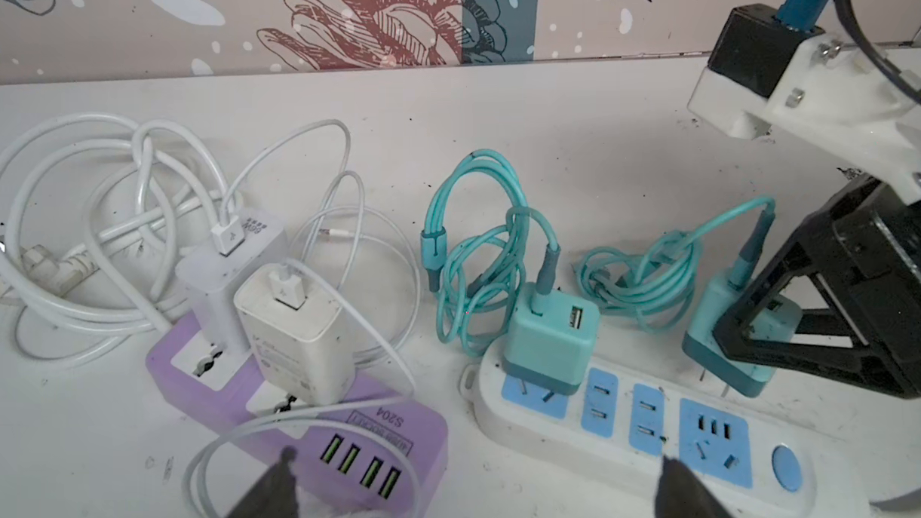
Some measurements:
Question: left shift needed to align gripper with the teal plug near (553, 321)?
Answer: No.

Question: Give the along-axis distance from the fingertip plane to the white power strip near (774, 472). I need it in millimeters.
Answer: 99

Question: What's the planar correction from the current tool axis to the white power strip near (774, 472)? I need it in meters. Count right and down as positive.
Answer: [+0.146, +0.135]

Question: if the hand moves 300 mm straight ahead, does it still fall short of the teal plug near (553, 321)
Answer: No.

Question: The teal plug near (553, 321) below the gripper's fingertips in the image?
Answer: No.

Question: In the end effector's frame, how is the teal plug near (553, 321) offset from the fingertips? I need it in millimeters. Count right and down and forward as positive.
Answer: [+38, +71, +127]

